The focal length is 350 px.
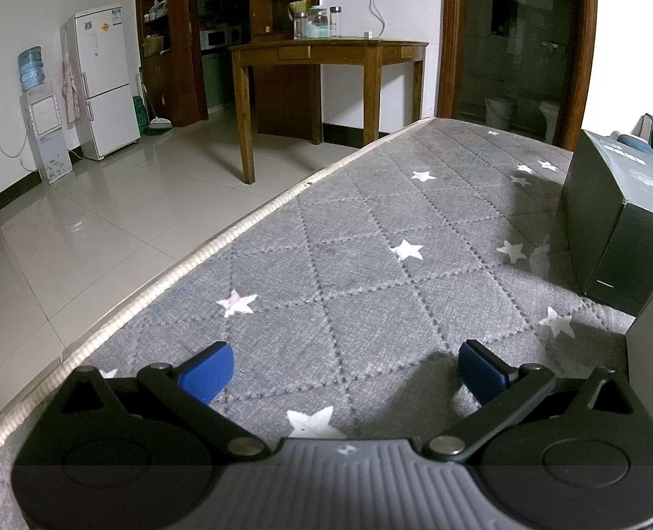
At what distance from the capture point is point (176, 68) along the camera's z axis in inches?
109.14

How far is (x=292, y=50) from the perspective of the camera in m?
1.292

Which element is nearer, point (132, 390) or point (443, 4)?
point (132, 390)

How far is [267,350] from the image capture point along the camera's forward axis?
6.39 inches

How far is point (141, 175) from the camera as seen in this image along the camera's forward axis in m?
2.122

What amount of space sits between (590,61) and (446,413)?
2.027 metres

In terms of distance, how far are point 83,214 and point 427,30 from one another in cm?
233.4

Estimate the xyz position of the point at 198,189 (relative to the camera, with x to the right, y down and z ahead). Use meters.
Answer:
(-0.730, -0.430, 1.842)

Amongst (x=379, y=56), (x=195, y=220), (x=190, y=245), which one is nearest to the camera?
(x=379, y=56)

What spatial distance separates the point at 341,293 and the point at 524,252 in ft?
0.445

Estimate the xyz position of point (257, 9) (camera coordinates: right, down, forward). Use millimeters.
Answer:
(-558, -1943, 2065)

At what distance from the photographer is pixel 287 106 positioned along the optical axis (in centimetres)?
238.3

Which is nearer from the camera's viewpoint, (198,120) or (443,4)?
(443,4)

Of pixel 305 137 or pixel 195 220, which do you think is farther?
pixel 305 137

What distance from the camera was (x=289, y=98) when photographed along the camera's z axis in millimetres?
2333

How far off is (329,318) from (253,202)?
1.586 m

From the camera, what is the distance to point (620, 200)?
5.55 inches

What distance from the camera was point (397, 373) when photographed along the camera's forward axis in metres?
0.149

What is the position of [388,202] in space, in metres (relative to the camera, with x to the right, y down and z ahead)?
(0.051, -0.051, 0.275)

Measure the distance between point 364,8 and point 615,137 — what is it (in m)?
1.626

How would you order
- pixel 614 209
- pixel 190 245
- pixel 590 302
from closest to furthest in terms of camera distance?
pixel 614 209
pixel 590 302
pixel 190 245

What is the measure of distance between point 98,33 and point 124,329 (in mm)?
3293

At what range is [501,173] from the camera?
1.071ft
